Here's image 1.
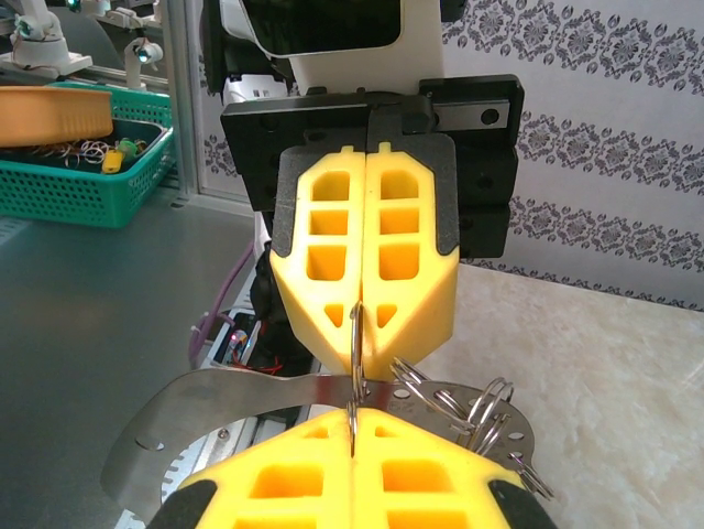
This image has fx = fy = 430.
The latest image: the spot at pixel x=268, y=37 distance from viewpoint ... 128 mm
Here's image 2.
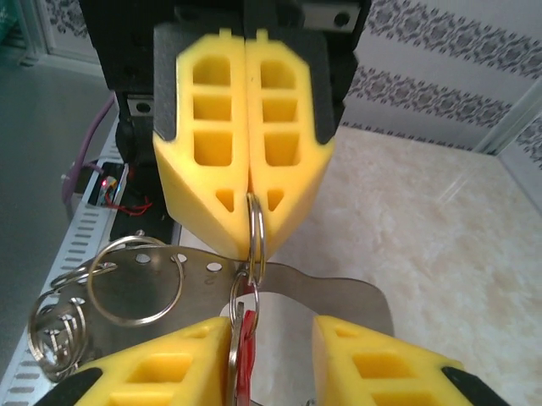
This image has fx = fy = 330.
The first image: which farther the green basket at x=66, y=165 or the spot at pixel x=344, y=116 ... the green basket at x=66, y=165
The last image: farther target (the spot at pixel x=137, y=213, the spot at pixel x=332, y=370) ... the spot at pixel x=137, y=213
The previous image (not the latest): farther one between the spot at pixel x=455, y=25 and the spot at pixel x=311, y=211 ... the spot at pixel x=455, y=25
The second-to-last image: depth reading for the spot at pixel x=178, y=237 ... 648 mm
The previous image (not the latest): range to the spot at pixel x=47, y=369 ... 445 mm
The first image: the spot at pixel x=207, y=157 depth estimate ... 733 mm
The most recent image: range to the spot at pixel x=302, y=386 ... 346 mm
